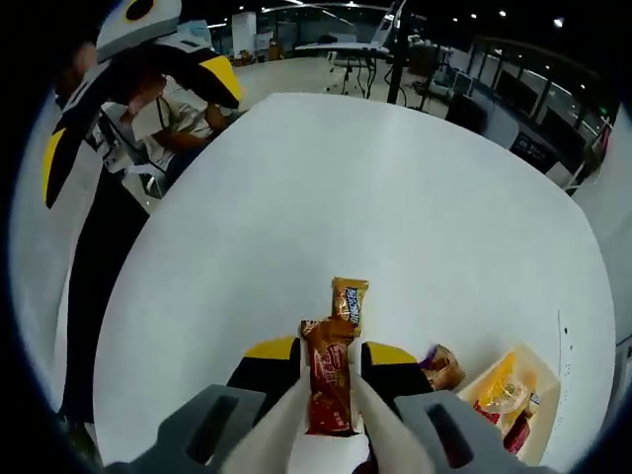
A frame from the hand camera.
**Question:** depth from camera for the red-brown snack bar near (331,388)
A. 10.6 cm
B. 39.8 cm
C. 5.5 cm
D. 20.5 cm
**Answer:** A

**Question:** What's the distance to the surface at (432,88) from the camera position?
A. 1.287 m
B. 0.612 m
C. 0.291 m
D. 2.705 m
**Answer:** D

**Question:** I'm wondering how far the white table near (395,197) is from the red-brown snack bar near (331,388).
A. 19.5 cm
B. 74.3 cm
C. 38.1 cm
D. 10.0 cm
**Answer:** A

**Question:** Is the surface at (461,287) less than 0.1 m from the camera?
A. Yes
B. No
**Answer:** B

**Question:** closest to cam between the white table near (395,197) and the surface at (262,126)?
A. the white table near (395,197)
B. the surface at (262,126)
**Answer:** A

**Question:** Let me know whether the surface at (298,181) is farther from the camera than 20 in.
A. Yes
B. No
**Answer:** B

